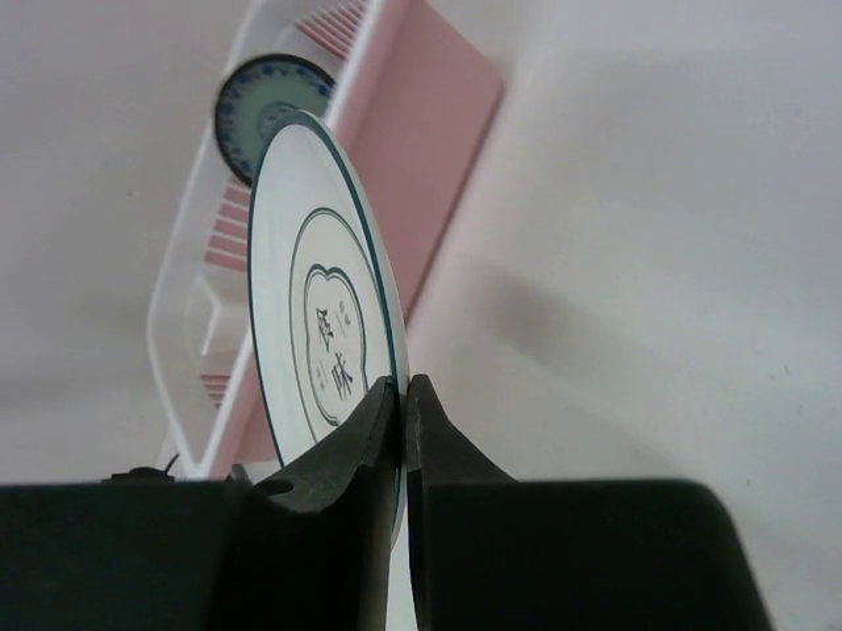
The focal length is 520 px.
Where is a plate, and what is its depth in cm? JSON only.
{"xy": [276, 84], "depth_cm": 55.3}
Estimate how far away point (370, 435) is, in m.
0.10
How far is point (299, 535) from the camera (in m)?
0.04
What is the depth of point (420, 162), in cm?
41.2
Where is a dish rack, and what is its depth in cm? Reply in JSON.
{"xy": [416, 92], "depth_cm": 38.4}
